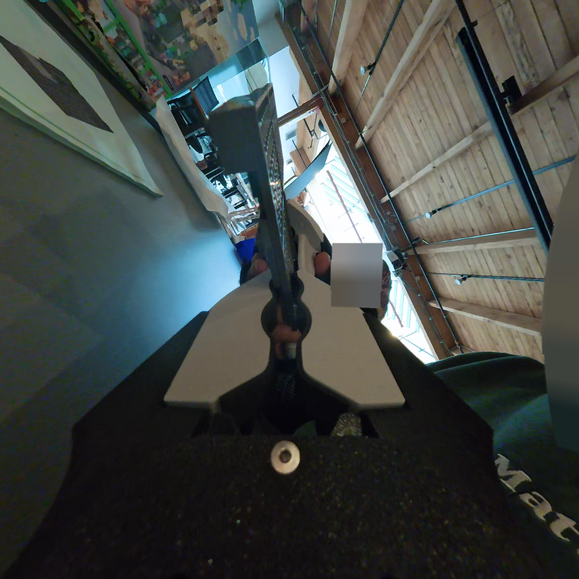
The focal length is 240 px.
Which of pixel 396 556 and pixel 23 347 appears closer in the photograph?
pixel 396 556

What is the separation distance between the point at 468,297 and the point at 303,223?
5260 millimetres

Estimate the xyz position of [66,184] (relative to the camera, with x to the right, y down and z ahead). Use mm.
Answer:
(-154, -73, 168)

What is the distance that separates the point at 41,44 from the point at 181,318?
28.0cm

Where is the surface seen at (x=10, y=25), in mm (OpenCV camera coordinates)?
(-217, -205, 189)

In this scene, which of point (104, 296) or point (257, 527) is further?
point (104, 296)

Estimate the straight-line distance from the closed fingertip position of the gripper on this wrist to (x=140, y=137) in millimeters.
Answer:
389

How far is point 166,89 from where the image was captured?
473 millimetres

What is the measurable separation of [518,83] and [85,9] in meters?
3.320

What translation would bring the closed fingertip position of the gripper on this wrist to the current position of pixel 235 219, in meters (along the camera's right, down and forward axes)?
(-0.278, -0.354, 1.108)

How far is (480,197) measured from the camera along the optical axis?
10.427 feet

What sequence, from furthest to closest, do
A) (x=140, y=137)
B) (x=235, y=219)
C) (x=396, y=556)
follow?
1. (x=235, y=219)
2. (x=140, y=137)
3. (x=396, y=556)

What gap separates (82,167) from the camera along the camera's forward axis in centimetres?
19.5

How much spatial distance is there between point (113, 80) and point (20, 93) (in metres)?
0.318

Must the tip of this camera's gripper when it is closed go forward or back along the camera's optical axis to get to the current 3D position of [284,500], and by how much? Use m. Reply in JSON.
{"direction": "back", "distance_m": 0.101}

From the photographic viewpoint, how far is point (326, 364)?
0.242 feet

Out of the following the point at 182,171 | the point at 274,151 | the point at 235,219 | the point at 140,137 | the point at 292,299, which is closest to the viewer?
the point at 274,151

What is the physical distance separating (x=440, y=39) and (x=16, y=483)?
4.266m

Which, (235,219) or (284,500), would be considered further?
(235,219)

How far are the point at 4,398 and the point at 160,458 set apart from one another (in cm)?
8.3

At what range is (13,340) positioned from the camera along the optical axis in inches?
3.80

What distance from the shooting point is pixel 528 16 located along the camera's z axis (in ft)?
6.274

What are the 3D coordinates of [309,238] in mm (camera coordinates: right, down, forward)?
(19, -47, 222)

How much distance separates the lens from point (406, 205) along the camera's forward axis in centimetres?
472.7

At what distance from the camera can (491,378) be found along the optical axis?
0.270 m

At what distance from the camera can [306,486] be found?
45 mm

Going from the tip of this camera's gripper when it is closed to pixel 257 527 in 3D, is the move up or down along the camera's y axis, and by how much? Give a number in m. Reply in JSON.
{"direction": "down", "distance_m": 0.049}
